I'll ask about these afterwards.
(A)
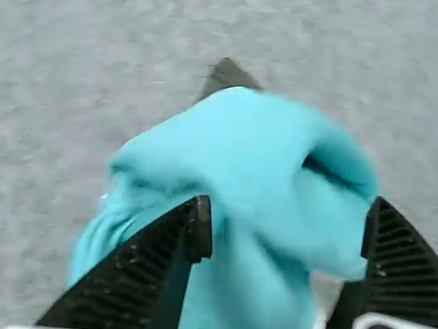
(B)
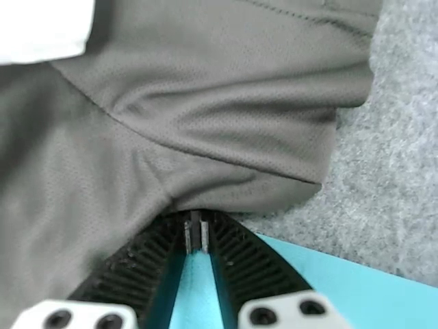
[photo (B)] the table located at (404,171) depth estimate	12.4 centimetres
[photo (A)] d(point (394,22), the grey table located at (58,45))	26.5 centimetres
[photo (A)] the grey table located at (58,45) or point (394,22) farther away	Point (394,22)
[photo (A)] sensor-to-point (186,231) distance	11.7 centimetres
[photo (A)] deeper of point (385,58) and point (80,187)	Point (385,58)
